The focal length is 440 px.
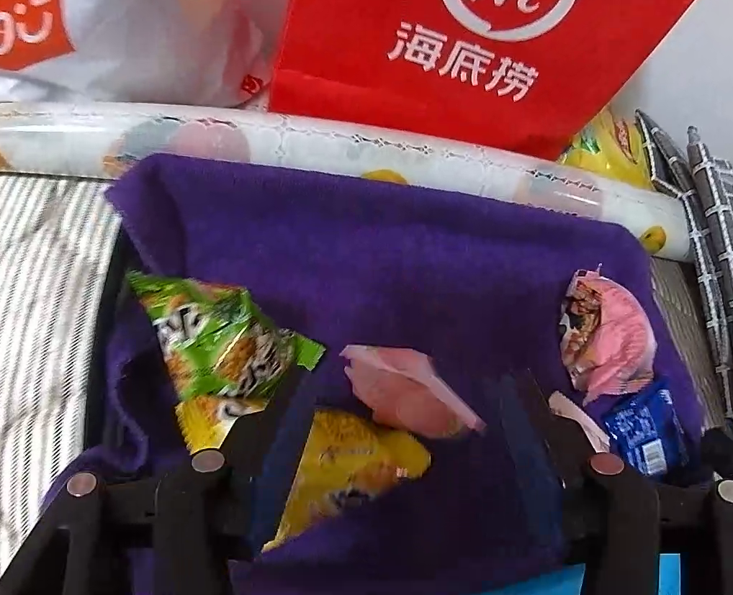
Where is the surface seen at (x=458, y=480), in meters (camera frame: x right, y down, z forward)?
(0.043, 0.091, 0.202)

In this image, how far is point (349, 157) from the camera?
0.234 m

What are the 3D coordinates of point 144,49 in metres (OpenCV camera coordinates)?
(-0.124, -0.130, 0.190)

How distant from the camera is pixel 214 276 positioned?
0.717ft

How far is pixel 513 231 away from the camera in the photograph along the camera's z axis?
275 millimetres

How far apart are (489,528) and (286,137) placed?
8.86 inches

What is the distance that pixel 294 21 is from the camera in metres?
0.216

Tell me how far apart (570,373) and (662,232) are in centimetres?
18.5

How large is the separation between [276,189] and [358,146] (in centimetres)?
5.1

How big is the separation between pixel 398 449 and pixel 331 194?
143 mm

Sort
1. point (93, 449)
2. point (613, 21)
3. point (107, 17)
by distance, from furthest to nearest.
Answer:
point (613, 21) > point (107, 17) > point (93, 449)

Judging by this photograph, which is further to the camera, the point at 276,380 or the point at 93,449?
the point at 276,380

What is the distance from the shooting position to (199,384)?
6.12 inches

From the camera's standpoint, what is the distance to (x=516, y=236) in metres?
0.278

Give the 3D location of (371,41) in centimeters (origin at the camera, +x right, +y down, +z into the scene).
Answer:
(0.0, -15.0, 23.0)

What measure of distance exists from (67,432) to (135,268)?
84 mm

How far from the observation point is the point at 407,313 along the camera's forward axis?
24.2 cm

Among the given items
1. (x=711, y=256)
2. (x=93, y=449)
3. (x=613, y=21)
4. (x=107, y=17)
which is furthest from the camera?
(x=711, y=256)

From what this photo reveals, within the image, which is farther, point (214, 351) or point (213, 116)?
point (213, 116)

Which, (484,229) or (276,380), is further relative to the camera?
(484,229)

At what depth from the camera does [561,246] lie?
0.287 meters

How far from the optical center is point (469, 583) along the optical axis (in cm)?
14.9

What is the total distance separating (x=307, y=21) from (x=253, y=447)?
0.757 feet
